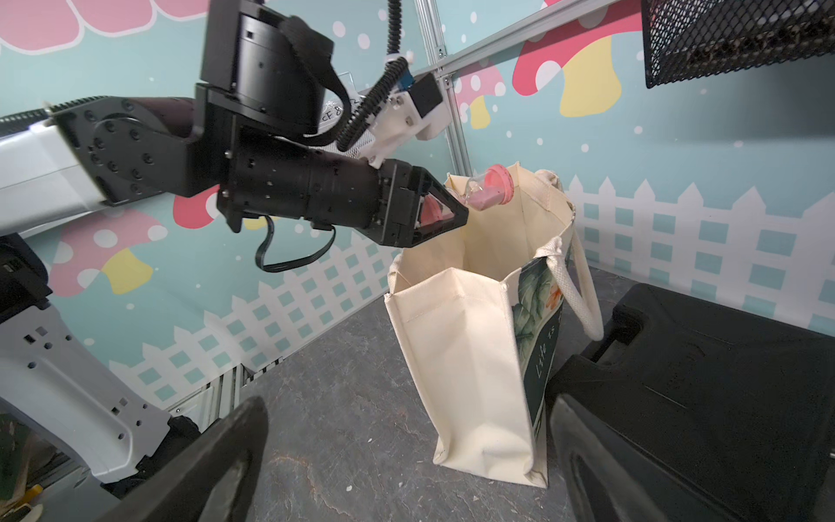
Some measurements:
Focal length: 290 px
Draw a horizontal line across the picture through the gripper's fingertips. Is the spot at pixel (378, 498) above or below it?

below

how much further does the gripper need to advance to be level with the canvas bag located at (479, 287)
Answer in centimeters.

approx. 14.4 centimeters

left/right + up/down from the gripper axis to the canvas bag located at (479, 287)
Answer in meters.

right by 0.056 meters and down by 0.045 meters

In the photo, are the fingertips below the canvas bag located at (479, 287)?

yes

